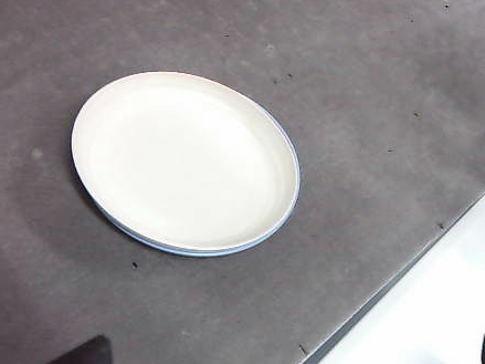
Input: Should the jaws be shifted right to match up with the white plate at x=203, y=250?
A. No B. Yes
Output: A
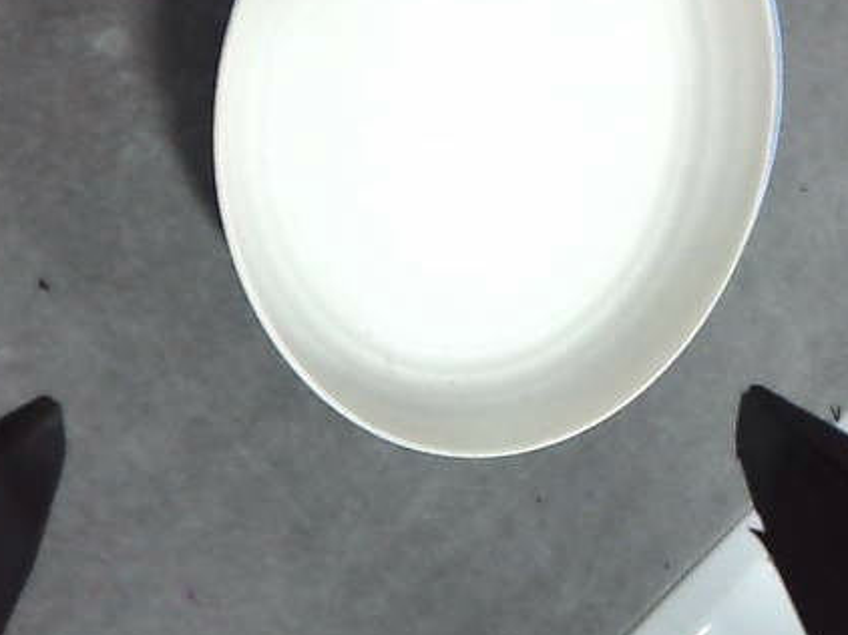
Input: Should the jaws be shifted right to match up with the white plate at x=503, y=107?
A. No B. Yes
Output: B
